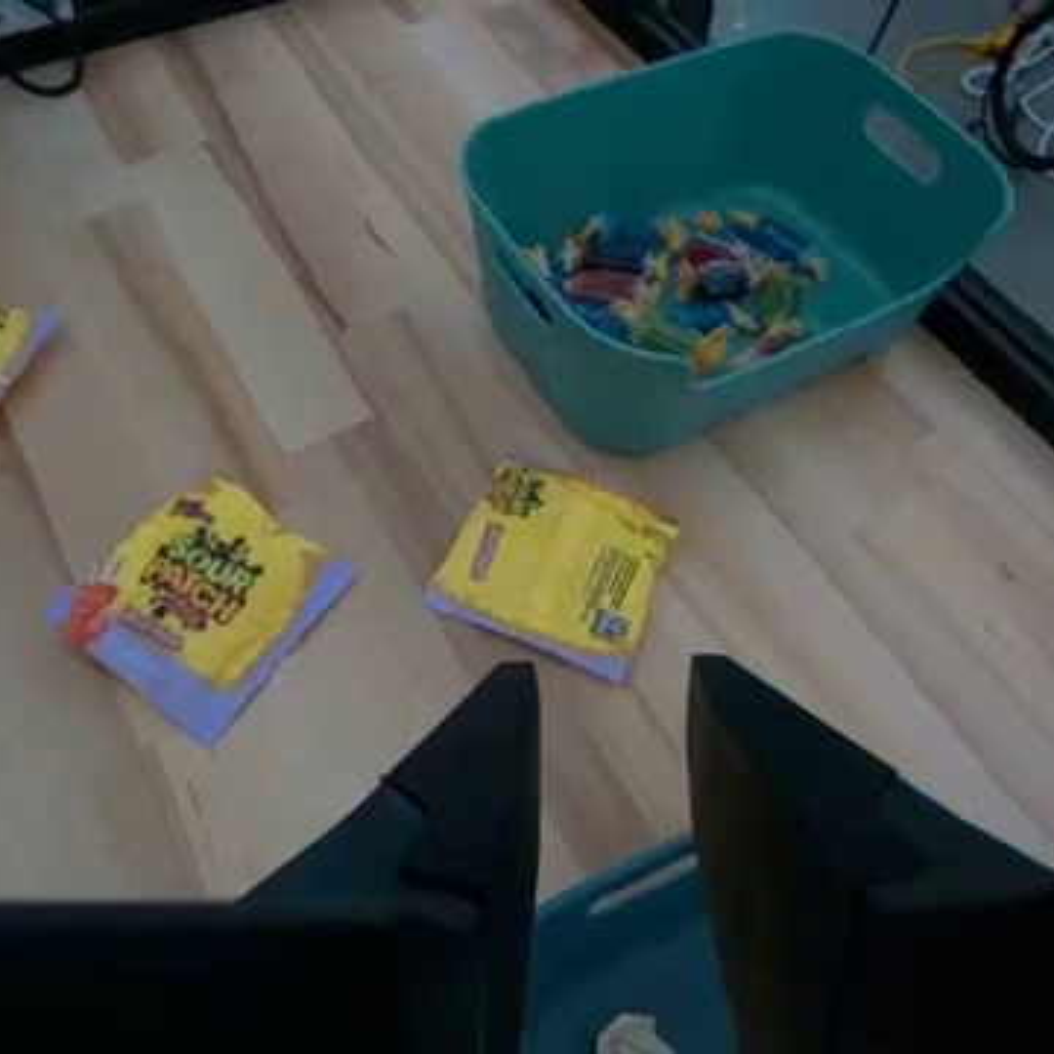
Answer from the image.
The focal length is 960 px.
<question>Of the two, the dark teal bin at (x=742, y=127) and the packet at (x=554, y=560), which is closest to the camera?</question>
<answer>The packet.</answer>
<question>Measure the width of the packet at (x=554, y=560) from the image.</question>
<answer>0.076m.</answer>
